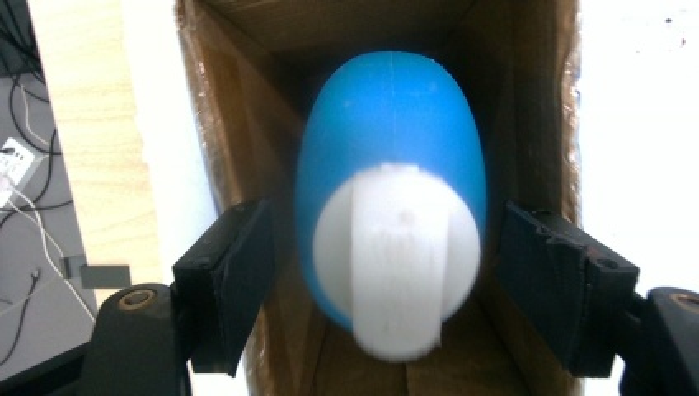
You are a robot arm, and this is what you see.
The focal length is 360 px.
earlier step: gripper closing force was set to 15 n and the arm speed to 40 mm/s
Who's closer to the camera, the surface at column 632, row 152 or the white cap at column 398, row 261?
The white cap at column 398, row 261.
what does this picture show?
a gripper's two black fingers are on either side of a blue bottle with a white top, inside a brown cardboard box.
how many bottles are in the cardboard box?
just one
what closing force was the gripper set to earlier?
the gripper closing force was set to 15 n.
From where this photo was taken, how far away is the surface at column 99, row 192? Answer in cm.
30.2 centimetres.
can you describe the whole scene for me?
looking down, there's an open cardboard box holding a blue bottle with a white top, with black gripper fingers at either side. the box sits on a white surface with a light wood strip to the left. past that there's a grey floor with some cables and what looks like a white power strip.
